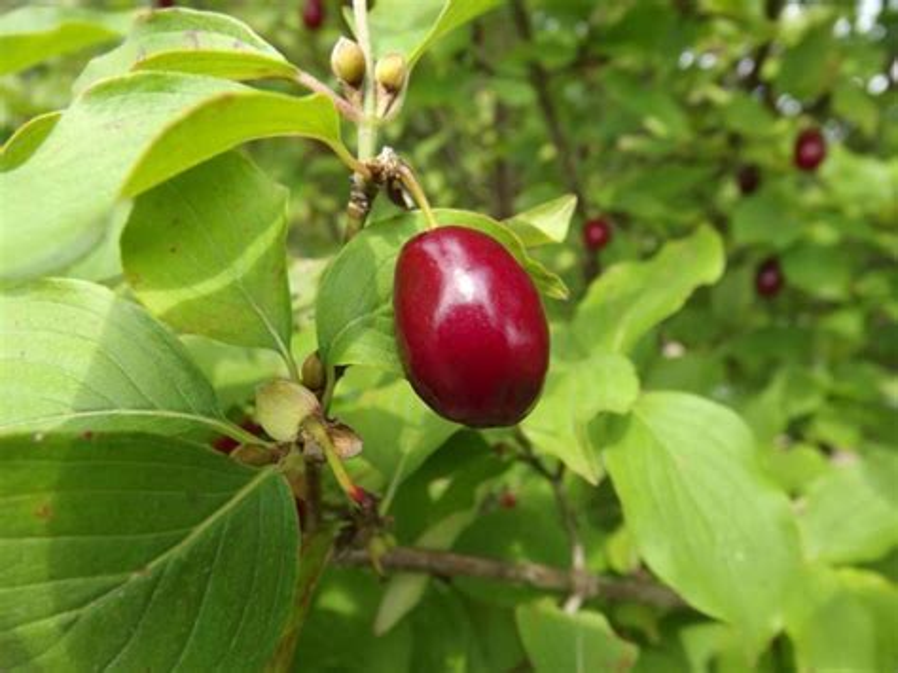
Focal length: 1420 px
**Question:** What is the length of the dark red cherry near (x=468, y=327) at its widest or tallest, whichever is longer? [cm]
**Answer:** 1.8

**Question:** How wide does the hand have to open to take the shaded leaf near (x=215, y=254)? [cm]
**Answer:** 1.8

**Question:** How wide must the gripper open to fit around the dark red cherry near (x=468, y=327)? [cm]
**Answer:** 1.3

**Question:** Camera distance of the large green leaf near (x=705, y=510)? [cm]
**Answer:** 17.8

